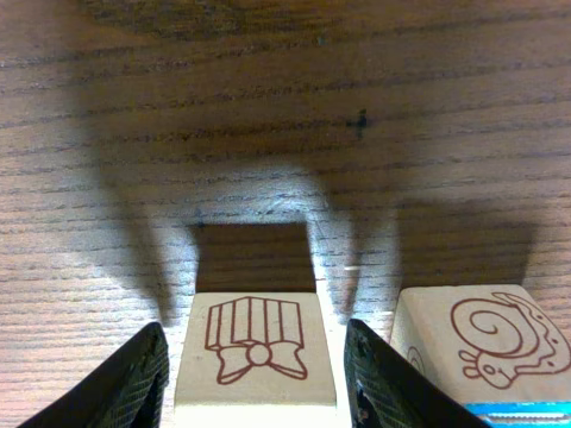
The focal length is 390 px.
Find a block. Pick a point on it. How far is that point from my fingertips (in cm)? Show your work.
Where the fingertips would meet: pixel (247, 354), depth ≈ 9.5 cm
Block: pixel (256, 379), depth ≈ 7.4 cm
Ahead = object depth - fingertip depth = 7.4 - 9.5 = -2.1 cm
Right of the fingertips ≈ 0.2 cm
Down from the fingertips ≈ -0.2 cm
Straight-line distance = √(ahead² + right² + down²) = √((-2.1)² + 0.2² + (-0.2)²) = 2.1 cm
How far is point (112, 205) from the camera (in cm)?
8.2
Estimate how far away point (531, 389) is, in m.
0.070
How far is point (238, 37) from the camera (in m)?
0.065
